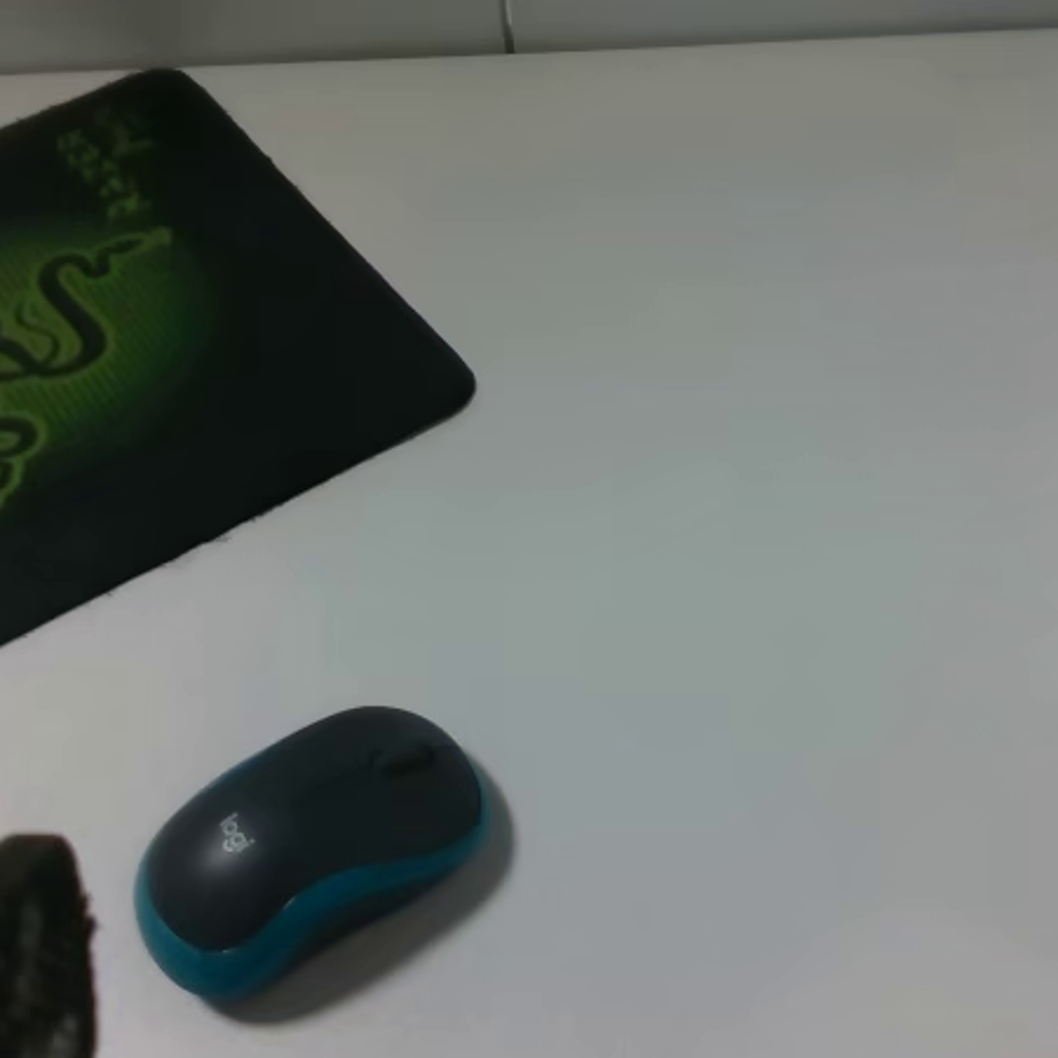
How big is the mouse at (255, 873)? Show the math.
True size ≈ 9.7 cm
Opposite edges: (145, 939), (461, 751)
Apparent size = √((461 - 145)² + (939 - 751)²) = 368 px
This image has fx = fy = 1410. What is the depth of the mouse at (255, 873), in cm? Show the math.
Distance = focal length × true size / apparent size = 1410 × 9.7 / 368 = 37.2 cm
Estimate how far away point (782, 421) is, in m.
0.50
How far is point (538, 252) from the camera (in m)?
0.57
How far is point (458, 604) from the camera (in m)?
0.46
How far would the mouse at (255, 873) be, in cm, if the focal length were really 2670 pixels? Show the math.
Distance = focal length × true size / apparent size = 2670 × 9.7 / 368 = 70.4 cm
